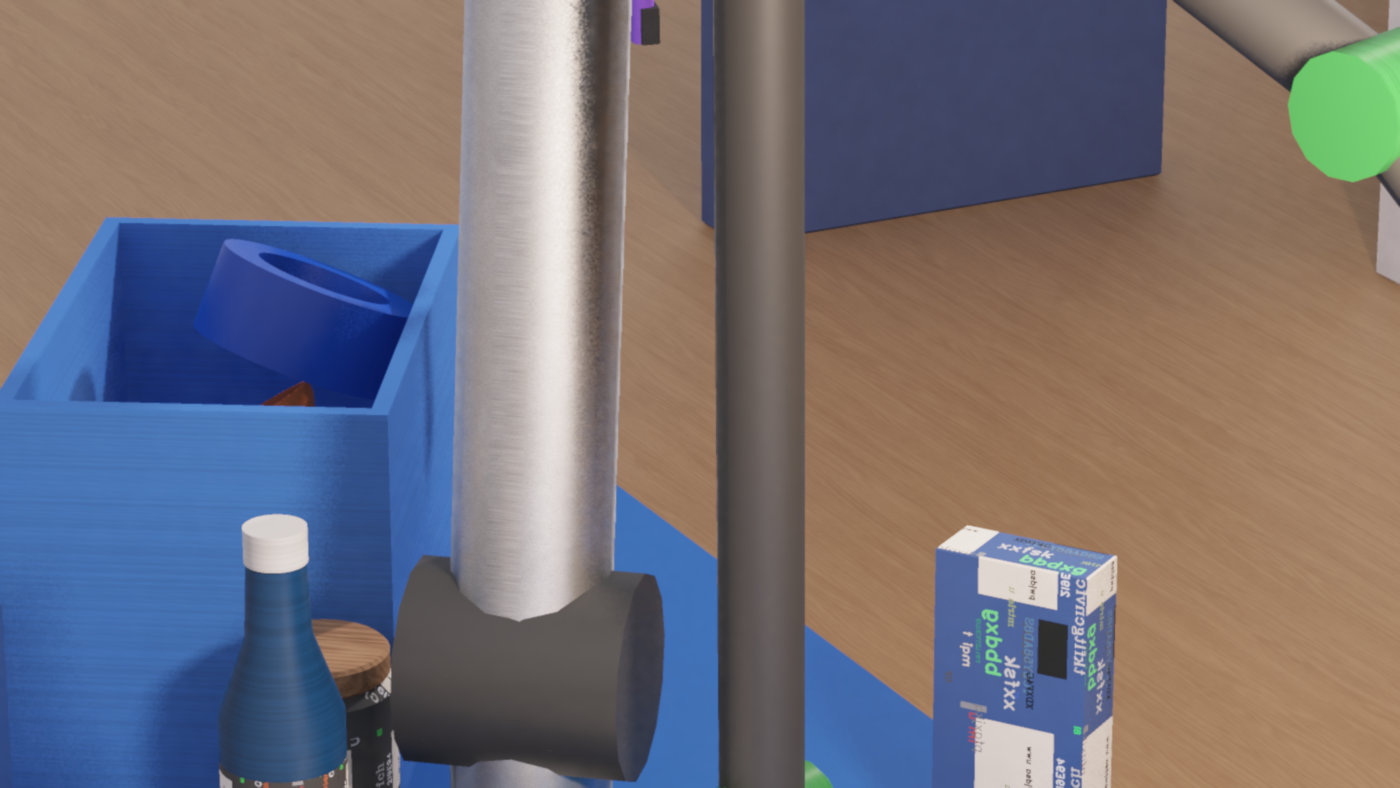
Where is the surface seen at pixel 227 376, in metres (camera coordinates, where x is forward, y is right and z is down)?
(2.678, -0.266, -0.010)

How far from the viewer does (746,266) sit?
6.863 ft

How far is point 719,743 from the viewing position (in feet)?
7.18

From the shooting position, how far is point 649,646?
229.2 cm

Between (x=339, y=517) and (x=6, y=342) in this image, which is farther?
(x=6, y=342)

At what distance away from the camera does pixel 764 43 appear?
2.06 m

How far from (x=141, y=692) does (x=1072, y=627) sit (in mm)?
482

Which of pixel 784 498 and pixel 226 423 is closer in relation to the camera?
pixel 784 498

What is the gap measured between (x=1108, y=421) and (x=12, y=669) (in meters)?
2.74

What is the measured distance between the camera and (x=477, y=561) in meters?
2.25

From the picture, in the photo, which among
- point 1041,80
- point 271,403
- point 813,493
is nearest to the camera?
point 271,403

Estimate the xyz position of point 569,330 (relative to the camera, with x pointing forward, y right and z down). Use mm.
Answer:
(2222, -61, -30)

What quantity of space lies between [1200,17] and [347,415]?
61.7 centimetres

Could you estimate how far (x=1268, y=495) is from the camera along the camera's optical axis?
4.86 meters

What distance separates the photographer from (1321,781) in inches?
165.85

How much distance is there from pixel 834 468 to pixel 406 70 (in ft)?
5.06

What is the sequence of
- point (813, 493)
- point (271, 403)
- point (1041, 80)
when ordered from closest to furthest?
point (271, 403), point (813, 493), point (1041, 80)

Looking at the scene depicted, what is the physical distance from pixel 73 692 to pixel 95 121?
145.98 inches

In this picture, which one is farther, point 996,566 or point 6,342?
point 6,342

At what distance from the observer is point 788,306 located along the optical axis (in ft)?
6.90

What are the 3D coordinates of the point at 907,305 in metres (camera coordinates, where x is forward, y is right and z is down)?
(5.405, 0.235, -0.100)

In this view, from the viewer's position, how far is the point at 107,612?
2.41 m

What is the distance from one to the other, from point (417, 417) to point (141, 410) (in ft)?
0.55
